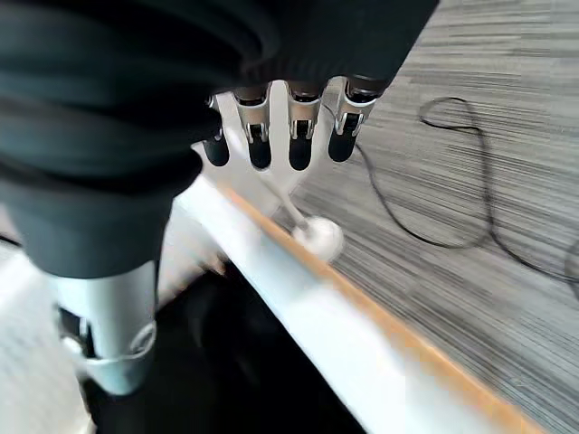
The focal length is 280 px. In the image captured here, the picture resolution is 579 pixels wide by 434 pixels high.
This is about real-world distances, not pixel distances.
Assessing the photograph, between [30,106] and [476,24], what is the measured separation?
100.5cm

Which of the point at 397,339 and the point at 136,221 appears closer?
the point at 136,221

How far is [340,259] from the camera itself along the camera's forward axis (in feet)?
1.969

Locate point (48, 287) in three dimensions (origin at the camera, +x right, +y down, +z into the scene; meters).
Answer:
(-0.179, 0.044, 0.225)

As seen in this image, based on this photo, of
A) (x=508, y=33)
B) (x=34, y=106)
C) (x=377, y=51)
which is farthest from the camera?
(x=508, y=33)

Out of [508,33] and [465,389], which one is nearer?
[465,389]

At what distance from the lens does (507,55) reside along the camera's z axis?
0.633 metres

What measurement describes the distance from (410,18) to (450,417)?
10.4 centimetres

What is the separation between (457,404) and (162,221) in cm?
9.7

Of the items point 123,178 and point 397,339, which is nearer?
point 123,178

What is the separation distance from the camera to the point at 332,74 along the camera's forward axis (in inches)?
2.84

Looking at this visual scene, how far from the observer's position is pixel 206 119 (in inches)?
2.51

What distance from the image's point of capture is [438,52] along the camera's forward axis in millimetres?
735

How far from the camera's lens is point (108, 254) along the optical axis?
6.3 centimetres

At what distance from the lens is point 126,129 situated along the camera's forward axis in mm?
49

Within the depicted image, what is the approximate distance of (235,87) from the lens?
6.6 centimetres

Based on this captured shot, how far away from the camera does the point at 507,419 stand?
80 mm

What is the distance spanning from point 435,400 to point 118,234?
98mm

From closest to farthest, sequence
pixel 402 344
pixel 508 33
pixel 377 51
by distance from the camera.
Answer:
pixel 377 51
pixel 402 344
pixel 508 33

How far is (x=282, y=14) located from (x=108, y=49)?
0.098 feet

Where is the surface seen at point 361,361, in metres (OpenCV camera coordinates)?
(0.030, 0.046, 0.100)

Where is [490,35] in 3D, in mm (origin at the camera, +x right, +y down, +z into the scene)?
(517, -470, 682)

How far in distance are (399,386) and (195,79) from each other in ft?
0.335
